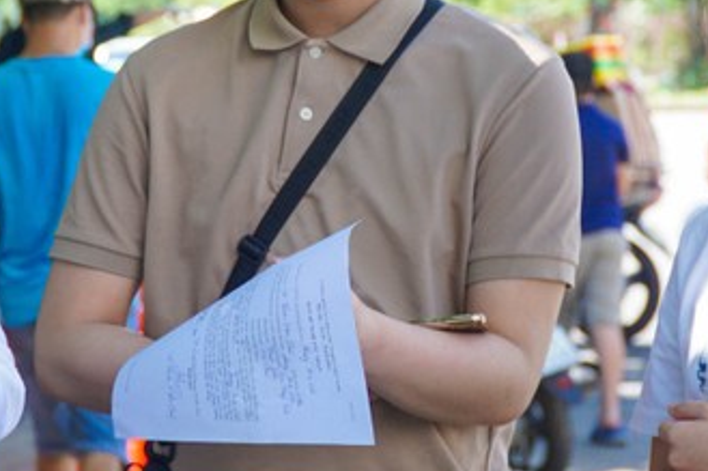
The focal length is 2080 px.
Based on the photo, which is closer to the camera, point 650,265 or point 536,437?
point 536,437

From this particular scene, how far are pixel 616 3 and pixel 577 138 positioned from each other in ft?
257

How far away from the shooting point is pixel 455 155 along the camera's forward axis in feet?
8.82

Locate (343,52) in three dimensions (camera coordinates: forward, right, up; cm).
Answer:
(277, -1, 24)

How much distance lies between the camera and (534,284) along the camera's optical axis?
266 cm

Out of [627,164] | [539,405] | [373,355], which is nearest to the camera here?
[373,355]

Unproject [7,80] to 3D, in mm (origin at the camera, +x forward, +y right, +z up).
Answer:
(7066, -1186, 530)

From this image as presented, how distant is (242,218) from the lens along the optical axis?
272 cm

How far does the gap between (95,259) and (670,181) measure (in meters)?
26.2

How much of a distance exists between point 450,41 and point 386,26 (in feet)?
0.31

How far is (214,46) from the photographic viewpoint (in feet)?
9.35

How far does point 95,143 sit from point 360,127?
1.23 feet

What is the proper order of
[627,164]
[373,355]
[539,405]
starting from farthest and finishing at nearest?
1. [627,164]
2. [539,405]
3. [373,355]

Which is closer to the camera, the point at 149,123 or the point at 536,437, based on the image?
the point at 149,123

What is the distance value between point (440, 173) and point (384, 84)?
0.47 ft

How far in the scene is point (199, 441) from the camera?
2604mm

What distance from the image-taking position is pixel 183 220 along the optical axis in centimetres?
278

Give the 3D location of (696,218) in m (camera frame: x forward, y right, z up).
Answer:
(2.97, 0.48, 0.02)

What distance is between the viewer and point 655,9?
7601 cm

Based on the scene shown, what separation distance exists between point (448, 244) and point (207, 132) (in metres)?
0.36

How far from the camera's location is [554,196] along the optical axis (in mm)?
2671

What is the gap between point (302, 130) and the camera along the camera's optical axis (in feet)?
8.95

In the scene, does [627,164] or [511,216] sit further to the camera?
[627,164]
